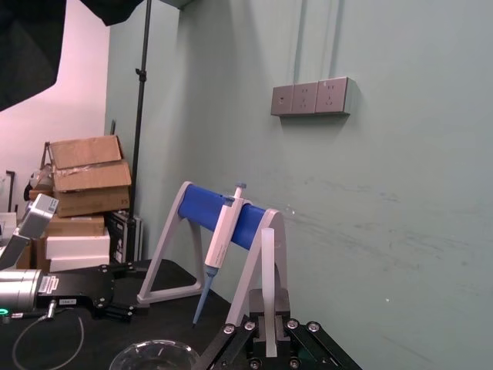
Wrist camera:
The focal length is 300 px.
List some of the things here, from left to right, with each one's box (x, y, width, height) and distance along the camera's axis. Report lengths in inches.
1. black softbox: [0, 0, 143, 111], 41.5 in
2. white box: [0, 213, 17, 33], 51.2 in
3. cardboard box: [29, 189, 24, 12], 75.5 in
4. white box: [46, 228, 64, 32], 63.5 in
5. cardboard box: [46, 215, 59, 22], 64.4 in
6. cardboard box: [49, 136, 73, 33], 64.2 in
7. white box: [50, 255, 59, 17], 62.4 in
8. cardboard box: [54, 160, 77, 32], 67.6 in
9. cardboard box: [55, 187, 74, 30], 68.2 in
10. blue and white rack: [137, 182, 150, 143], 23.7 in
11. white pipette: [193, 183, 57, 144], 19.3 in

